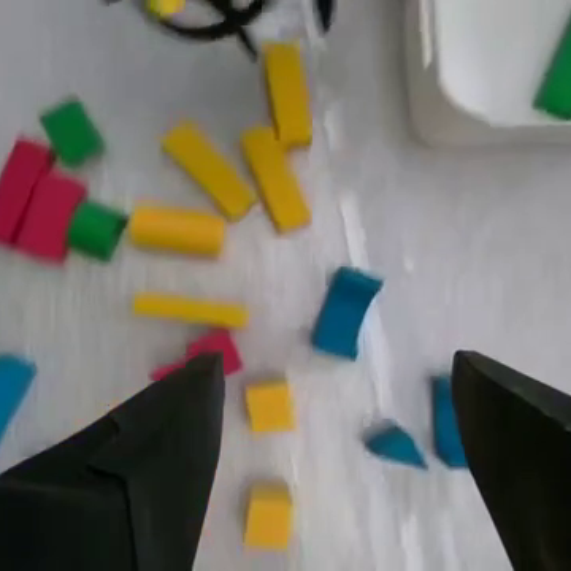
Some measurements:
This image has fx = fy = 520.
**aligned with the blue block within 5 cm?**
no

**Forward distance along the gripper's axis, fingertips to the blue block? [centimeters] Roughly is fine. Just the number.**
24

